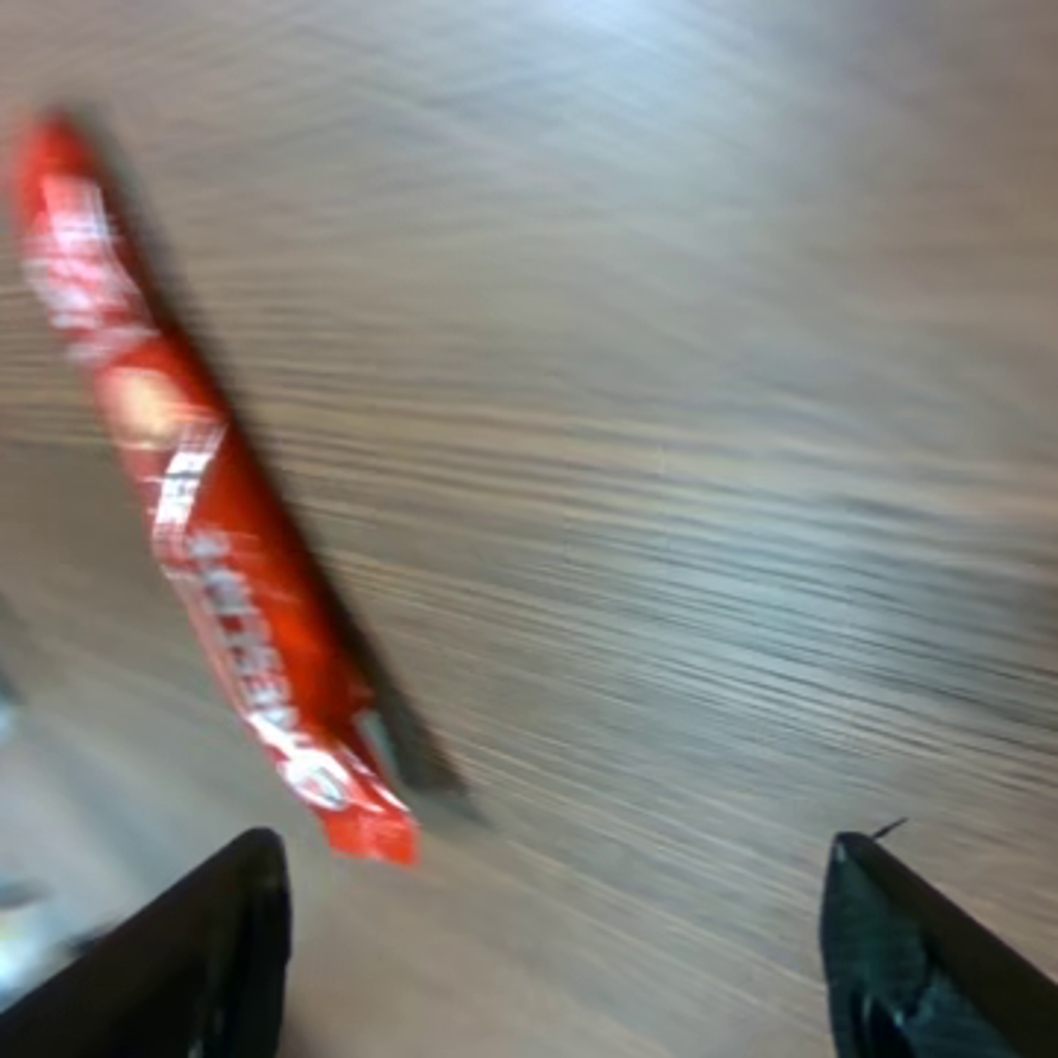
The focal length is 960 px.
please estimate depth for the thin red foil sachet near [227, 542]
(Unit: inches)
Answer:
It's 7.2 in away.
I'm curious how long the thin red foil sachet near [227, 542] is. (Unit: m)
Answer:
It's about 0.157 m long.
